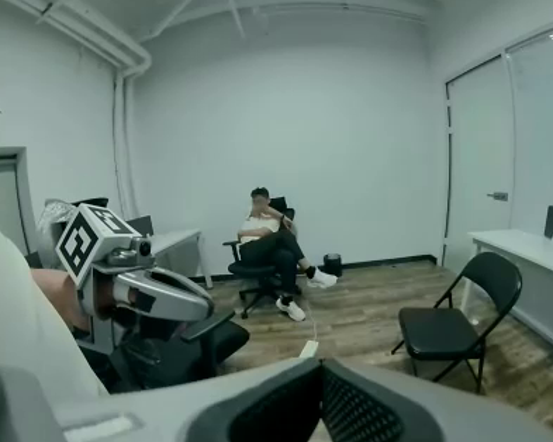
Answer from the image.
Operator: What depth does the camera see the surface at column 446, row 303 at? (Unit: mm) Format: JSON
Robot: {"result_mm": 1465}
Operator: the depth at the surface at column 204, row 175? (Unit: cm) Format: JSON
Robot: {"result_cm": 257.3}
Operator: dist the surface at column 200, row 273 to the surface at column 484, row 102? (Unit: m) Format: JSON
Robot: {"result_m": 3.733}
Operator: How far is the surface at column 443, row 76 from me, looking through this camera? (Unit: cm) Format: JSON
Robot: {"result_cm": 186.6}
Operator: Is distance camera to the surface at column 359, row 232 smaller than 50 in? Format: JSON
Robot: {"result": false}
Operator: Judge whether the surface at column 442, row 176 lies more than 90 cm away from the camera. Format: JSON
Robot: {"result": true}
